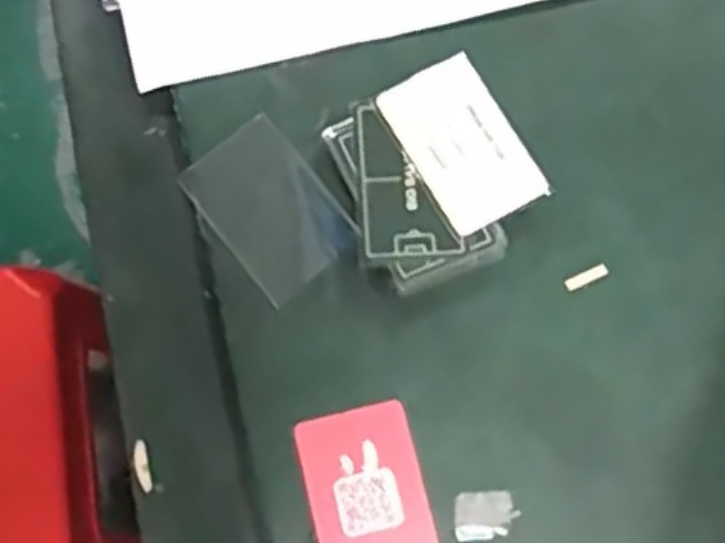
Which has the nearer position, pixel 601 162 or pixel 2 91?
pixel 601 162

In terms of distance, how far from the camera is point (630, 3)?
1.705 feet

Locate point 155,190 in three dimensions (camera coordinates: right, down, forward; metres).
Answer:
(-0.108, -0.042, 0.500)

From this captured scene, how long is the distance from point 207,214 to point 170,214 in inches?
0.78

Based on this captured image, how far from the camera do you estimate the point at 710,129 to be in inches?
20.21

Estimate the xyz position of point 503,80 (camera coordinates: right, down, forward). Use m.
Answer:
(0.073, -0.099, 0.499)

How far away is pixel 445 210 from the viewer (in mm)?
474

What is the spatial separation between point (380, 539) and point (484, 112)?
0.213 meters

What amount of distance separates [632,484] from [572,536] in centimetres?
3.7

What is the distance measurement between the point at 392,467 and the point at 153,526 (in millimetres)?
118

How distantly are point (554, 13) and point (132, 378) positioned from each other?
29.1 centimetres

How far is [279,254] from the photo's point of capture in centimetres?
48.2

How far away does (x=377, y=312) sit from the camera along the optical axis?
1.567ft

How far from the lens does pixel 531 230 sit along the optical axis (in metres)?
0.490

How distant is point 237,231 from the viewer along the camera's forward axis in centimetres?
48.8

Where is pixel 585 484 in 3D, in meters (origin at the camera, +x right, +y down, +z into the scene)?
(0.104, 0.100, 0.464)

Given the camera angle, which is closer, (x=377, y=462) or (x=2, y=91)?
(x=377, y=462)

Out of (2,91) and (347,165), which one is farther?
(2,91)

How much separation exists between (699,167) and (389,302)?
0.179 metres

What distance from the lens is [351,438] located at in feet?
1.529

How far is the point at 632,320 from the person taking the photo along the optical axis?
48.8 centimetres
